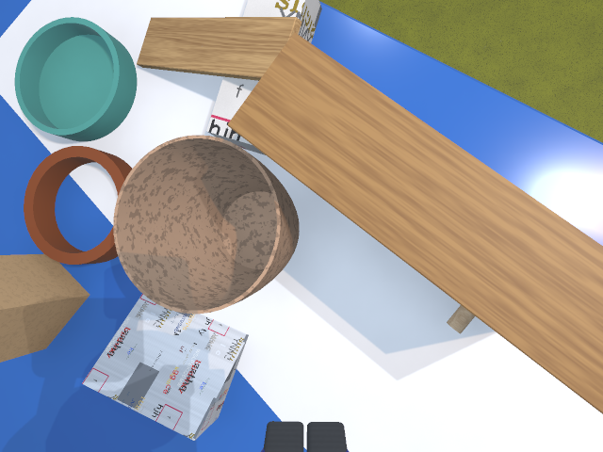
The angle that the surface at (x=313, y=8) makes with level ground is 90 deg.
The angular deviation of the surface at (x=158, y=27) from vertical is 66 deg.
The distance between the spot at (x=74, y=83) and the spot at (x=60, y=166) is 2.9 in.
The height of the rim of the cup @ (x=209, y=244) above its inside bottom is 4.5 in.
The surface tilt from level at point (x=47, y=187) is 90 deg.
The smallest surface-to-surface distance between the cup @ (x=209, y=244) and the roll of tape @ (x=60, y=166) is 2.5 in.
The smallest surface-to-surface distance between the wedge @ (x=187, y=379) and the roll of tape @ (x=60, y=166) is 1.4 in.
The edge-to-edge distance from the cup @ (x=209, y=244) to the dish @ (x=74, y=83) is 4.5 in.
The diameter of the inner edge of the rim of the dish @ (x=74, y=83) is 3.4 in.
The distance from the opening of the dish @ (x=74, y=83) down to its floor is 0.8 in.
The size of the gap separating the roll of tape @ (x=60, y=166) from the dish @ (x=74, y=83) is 0.4 in.
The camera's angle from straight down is 12 deg.
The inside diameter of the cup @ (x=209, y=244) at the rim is 3.5 in.
